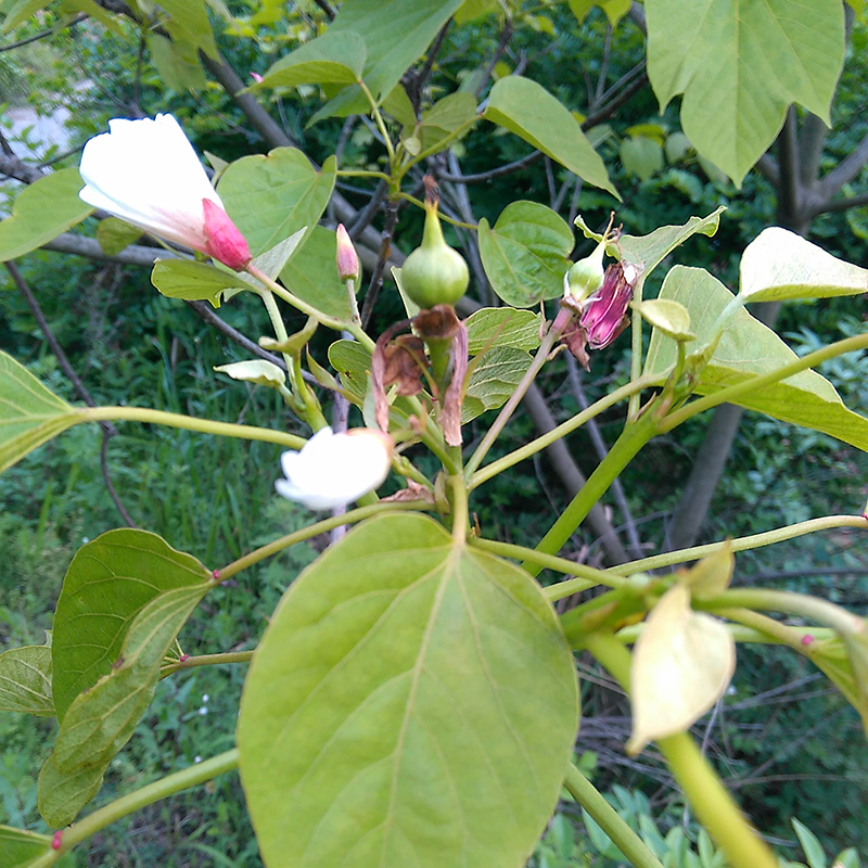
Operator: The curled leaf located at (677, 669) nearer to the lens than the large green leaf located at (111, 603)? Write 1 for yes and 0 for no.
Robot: 1
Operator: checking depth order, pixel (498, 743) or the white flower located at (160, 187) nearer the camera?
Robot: pixel (498, 743)
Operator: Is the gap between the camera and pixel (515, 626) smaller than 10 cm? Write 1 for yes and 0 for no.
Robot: 0
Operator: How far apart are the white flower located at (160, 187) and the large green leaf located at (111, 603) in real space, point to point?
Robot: 12.7 cm
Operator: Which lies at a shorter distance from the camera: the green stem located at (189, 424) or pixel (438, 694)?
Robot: pixel (438, 694)
